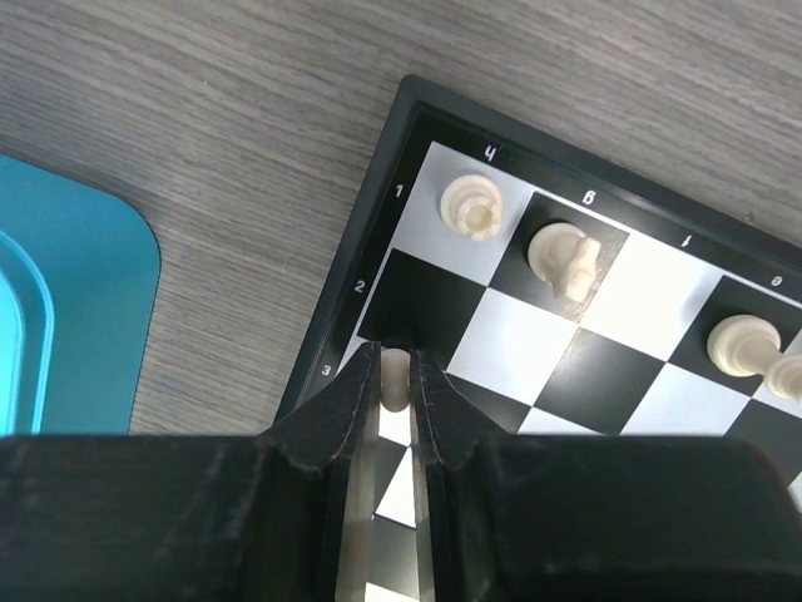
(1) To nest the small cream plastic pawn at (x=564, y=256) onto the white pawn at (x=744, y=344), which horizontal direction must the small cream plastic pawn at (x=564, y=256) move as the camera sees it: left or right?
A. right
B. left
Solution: A
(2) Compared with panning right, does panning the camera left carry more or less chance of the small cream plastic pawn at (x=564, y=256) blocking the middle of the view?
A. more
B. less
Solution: B
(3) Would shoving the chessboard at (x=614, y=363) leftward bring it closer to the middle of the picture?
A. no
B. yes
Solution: B
